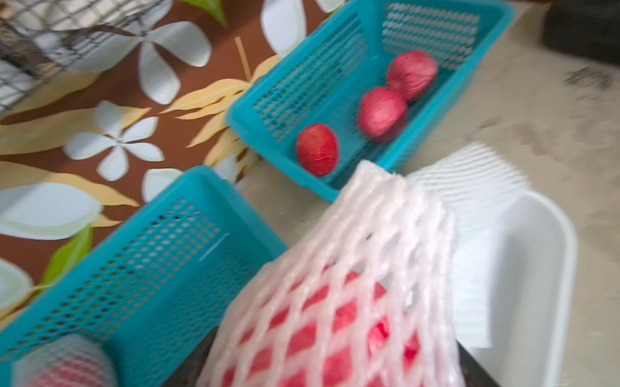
Work out how far point (35, 335) is from point (285, 142). Use cm. Number only.

39.0

From the camera, how far is point (539, 362), in cm? Number only.

19.8

I want the one farther from the camera, point (179, 348) or point (285, 142).

point (285, 142)

distance from camera to point (10, 309), in cm? Number only.

37.4

